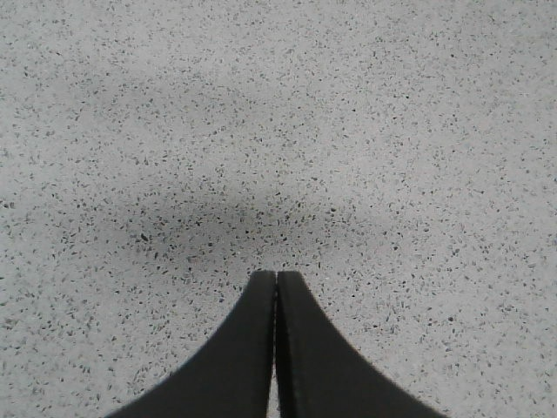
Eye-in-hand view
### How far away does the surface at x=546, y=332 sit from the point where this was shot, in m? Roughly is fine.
about 0.26 metres

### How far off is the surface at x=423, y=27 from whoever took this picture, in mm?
about 327 millimetres

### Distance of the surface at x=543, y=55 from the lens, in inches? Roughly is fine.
about 13 inches

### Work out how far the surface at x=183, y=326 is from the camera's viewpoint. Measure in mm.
about 249 millimetres

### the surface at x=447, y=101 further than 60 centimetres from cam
no

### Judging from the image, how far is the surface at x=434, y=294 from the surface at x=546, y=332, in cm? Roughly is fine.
about 7 centimetres

